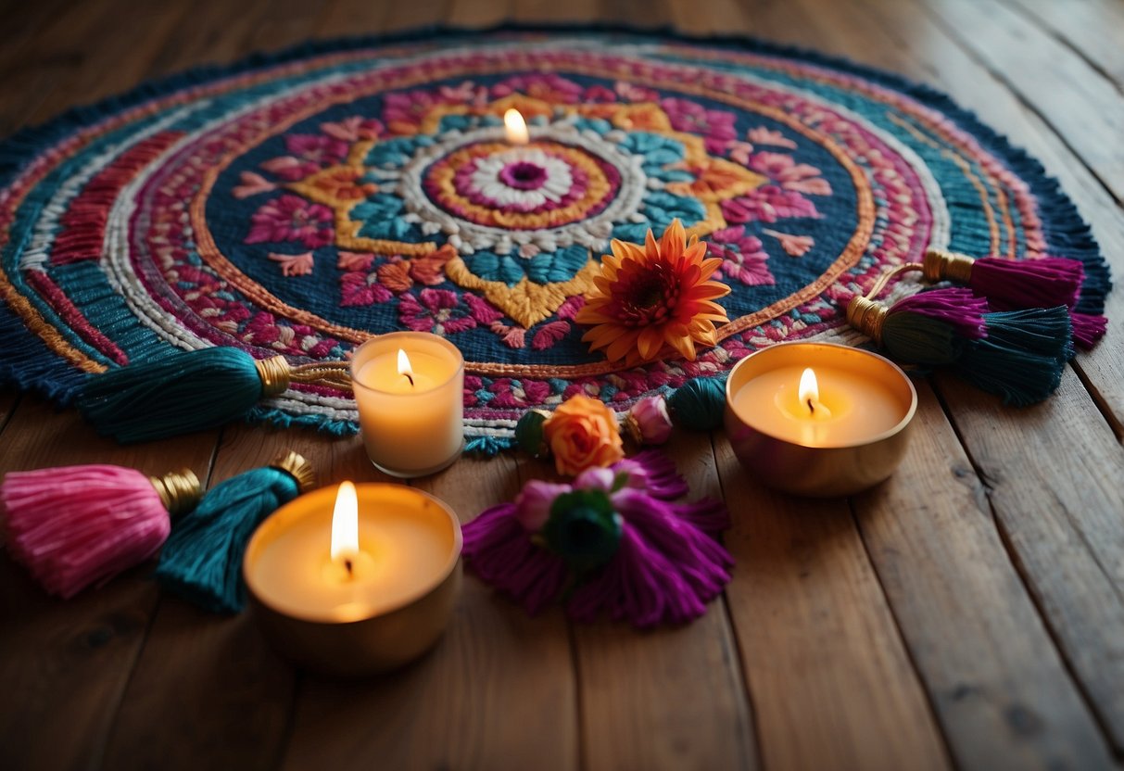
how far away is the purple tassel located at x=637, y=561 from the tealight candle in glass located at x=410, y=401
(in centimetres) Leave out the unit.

10.4

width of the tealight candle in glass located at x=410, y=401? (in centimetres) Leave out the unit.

5.5

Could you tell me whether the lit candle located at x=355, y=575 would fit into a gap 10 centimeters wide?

yes

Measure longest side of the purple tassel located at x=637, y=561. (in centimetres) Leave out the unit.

9.4

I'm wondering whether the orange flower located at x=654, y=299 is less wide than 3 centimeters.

no

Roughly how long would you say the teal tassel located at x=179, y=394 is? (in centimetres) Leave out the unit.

8.3

